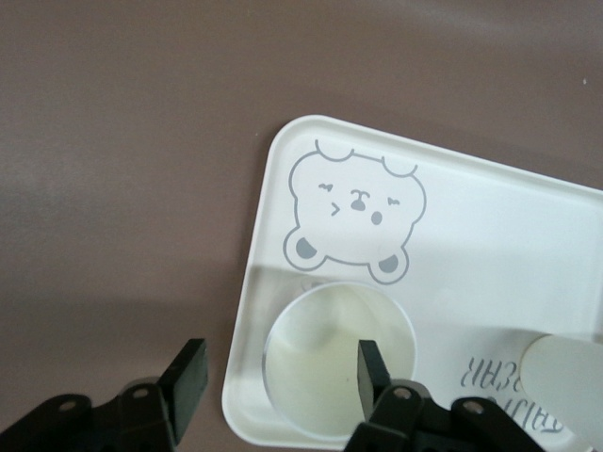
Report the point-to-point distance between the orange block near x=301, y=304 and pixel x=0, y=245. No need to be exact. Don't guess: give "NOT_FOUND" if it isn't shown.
NOT_FOUND
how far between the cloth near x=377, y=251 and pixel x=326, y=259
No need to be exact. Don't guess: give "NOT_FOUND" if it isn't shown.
NOT_FOUND
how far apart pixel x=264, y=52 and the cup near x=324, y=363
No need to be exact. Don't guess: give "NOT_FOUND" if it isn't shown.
21 cm
